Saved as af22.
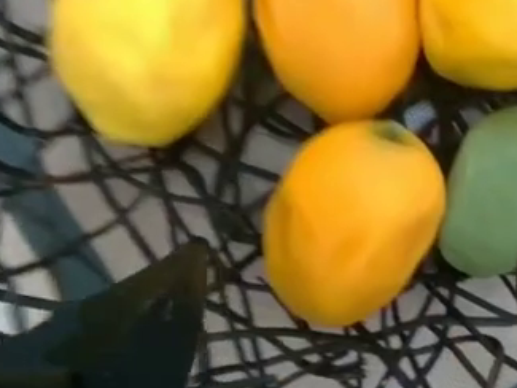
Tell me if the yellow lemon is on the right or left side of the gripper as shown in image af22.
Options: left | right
right
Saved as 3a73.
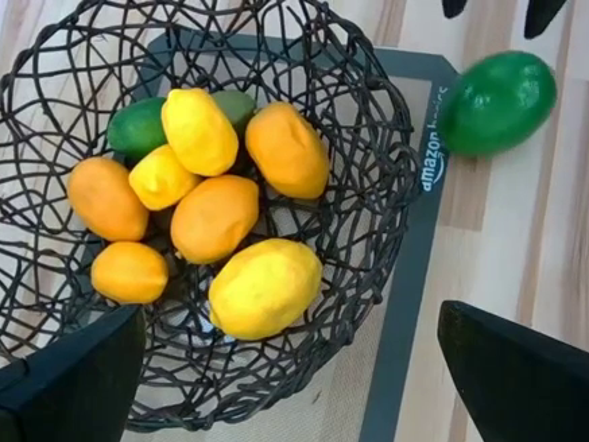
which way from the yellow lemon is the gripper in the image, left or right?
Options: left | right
right
